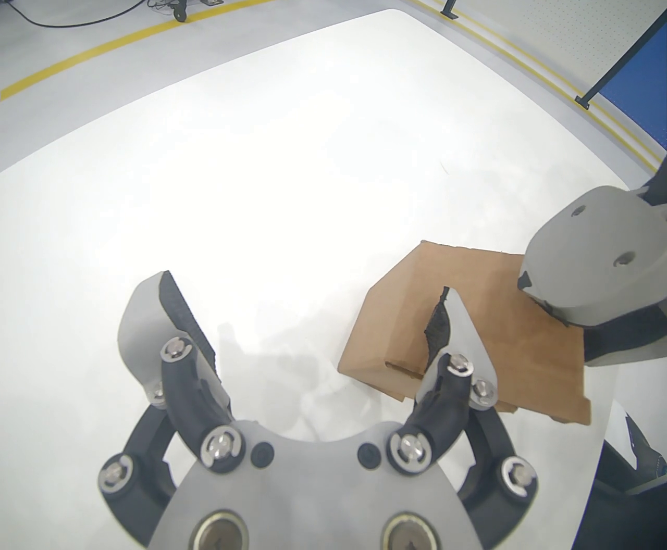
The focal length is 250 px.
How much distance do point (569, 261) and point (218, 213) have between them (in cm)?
23.0

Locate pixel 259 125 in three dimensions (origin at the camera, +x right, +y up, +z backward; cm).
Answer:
(-6.6, 16.9, -27.0)

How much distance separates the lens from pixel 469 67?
0.436 metres

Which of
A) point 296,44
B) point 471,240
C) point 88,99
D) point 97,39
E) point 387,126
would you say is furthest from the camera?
point 97,39

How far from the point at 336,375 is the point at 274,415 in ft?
0.173

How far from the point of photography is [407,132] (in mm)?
320

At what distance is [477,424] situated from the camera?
0.072m

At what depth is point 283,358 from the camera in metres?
0.188

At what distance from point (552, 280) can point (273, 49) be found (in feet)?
1.414

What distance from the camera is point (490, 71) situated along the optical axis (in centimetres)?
45.0

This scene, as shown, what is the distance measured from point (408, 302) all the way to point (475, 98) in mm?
463

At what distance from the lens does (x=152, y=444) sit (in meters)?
0.072

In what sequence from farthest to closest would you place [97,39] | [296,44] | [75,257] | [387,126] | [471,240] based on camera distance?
[97,39], [296,44], [387,126], [471,240], [75,257]

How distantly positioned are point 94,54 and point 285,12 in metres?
1.270

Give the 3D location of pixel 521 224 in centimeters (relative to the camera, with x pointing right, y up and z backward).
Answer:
(25.4, 6.8, -30.0)

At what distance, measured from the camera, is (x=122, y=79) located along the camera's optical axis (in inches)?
43.59

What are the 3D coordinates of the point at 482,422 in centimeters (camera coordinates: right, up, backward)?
(4.9, -4.3, -7.2)

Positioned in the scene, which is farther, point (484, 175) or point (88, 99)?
point (88, 99)

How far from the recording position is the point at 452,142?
33.2cm

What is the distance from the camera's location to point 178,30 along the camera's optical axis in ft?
4.371

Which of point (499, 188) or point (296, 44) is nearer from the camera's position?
point (499, 188)

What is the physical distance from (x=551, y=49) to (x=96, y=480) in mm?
3406

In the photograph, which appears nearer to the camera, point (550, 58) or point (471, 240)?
point (471, 240)
